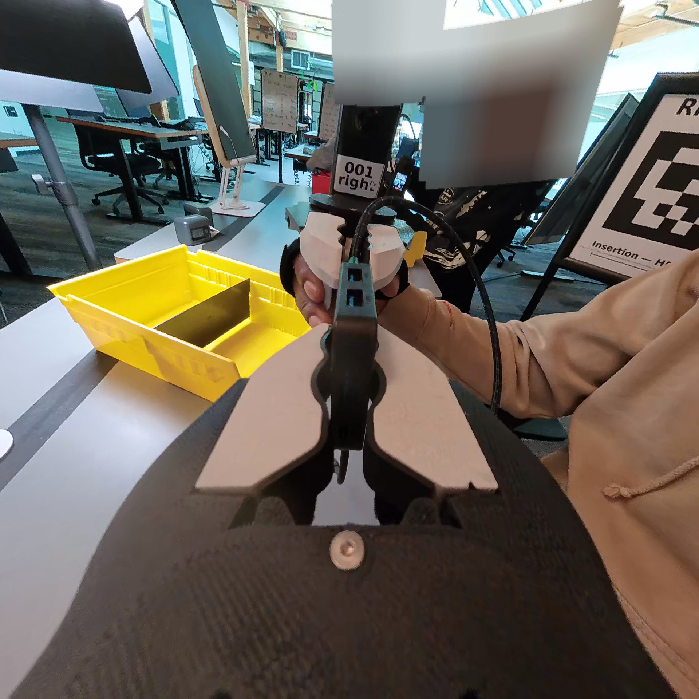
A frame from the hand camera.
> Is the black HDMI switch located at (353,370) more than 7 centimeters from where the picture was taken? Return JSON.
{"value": true}
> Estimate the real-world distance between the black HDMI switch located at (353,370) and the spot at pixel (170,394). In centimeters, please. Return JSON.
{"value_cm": 38.0}
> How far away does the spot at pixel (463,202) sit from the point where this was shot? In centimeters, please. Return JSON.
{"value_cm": 91.8}
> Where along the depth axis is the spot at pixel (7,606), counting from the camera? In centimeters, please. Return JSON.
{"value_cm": 21.5}
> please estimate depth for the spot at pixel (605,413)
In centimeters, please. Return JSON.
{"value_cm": 31.9}
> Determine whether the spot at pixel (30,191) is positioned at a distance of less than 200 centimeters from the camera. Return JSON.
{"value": false}
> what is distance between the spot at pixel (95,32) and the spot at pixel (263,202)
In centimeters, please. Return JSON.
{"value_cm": 95.3}
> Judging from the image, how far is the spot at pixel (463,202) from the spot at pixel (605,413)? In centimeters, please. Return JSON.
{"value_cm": 80.4}
